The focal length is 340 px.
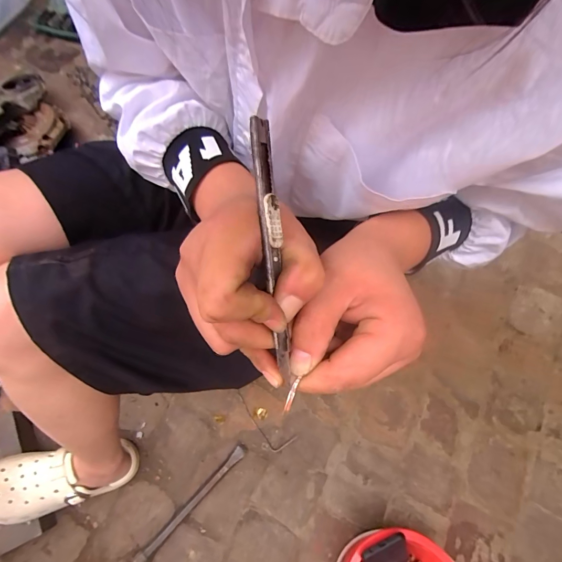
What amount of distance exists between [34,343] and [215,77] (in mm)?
277

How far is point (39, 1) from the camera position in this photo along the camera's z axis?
3.522 feet

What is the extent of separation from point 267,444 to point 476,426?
449 mm

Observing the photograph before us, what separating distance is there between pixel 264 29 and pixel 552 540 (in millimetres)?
958

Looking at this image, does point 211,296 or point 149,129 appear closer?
point 211,296

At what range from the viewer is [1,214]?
30.1cm

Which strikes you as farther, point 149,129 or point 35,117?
point 35,117

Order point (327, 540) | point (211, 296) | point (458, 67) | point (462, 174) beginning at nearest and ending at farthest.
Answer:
1. point (211, 296)
2. point (458, 67)
3. point (462, 174)
4. point (327, 540)

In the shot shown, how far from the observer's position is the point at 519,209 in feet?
0.912

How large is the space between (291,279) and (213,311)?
4.8 cm

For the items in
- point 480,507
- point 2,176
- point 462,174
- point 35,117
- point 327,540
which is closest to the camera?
point 462,174

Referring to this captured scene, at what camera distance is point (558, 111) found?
0.173m

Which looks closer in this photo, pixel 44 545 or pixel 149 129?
pixel 149 129

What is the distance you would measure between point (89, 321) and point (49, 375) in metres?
0.080

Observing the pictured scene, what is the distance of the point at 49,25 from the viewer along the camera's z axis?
1.064 meters

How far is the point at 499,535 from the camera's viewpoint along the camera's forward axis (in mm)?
677

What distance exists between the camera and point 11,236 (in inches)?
11.91

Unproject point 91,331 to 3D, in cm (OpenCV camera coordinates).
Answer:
(-18.6, 4.9, 30.6)

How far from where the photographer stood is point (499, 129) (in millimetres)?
192

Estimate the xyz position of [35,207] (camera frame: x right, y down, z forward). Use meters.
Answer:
(-0.251, -0.074, 0.322)

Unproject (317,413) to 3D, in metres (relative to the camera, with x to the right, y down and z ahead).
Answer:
(0.071, 0.282, 0.717)

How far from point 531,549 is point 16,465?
946 mm

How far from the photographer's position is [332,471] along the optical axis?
26.47 inches
